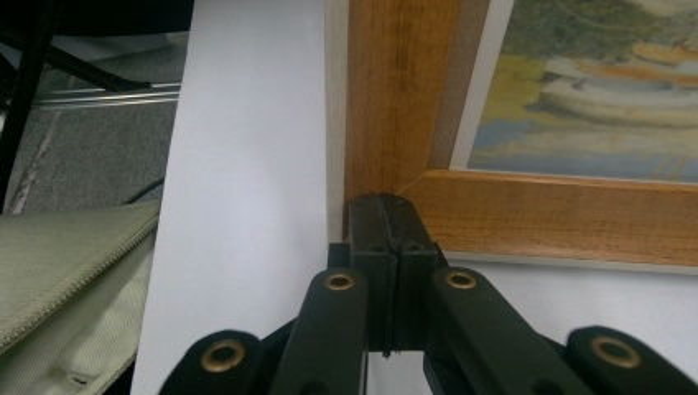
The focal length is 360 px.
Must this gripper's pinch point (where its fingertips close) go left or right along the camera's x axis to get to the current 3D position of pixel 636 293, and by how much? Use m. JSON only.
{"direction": "right", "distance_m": 0.086}

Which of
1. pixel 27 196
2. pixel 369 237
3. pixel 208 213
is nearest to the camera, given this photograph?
pixel 369 237

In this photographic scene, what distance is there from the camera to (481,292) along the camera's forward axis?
0.209 ft

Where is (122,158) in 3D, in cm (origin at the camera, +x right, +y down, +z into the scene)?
(-64.0, -10.9, 100.9)

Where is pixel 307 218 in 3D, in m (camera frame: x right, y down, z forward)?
(-0.014, 0.007, 0.125)

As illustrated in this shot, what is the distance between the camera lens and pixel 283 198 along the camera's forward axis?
0.128m

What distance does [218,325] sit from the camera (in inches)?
4.12

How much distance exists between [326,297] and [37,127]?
1398 mm

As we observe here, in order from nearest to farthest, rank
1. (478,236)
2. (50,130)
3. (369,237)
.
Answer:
(369,237) < (478,236) < (50,130)

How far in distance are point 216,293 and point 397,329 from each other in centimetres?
6.1

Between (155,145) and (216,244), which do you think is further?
(155,145)

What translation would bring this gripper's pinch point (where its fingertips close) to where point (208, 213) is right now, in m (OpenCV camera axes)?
(-0.057, -0.001, 0.012)

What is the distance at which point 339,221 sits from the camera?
97 millimetres

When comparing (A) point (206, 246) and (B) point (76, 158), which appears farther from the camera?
(B) point (76, 158)

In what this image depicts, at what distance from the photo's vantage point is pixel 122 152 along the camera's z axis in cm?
102.3

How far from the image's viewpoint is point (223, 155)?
13.8cm

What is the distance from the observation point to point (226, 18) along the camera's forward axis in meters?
0.185

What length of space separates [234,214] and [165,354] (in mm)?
47

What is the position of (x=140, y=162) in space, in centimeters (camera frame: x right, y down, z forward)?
(-58.5, -9.9, 100.3)

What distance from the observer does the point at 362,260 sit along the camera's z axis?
74mm

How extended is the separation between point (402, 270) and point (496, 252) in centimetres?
4.1

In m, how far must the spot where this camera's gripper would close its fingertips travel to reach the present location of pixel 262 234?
0.039

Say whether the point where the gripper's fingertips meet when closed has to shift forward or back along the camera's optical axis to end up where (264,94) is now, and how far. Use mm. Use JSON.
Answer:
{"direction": "forward", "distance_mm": 44}

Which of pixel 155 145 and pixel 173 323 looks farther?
pixel 155 145

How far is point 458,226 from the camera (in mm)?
102

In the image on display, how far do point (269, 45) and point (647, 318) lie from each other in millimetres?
184

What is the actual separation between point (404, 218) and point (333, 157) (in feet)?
0.075
